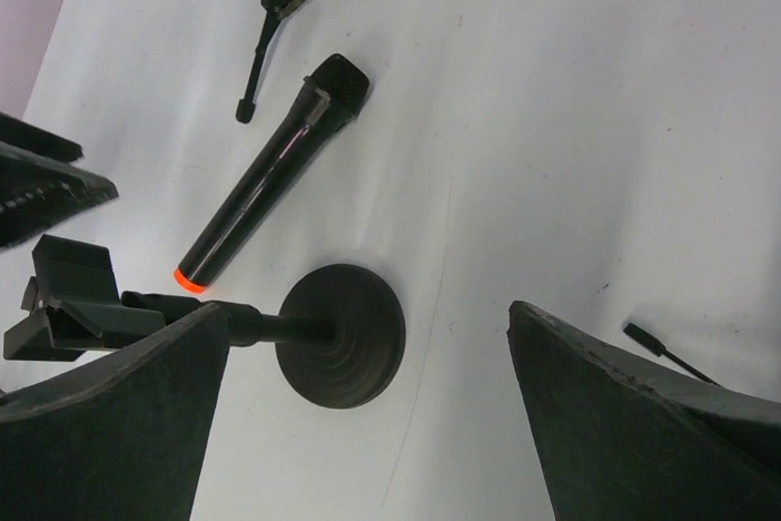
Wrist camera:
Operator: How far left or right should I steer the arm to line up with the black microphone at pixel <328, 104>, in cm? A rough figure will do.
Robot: left by 3 cm
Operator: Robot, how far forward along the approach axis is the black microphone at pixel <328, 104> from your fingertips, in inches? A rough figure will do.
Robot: 10 in
